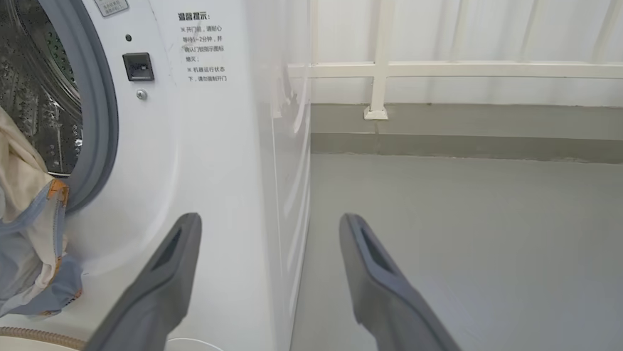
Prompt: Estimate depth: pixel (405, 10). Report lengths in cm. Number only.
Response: 96

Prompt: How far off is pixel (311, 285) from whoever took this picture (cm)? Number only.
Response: 64

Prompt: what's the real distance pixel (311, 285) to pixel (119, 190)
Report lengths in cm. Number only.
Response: 42

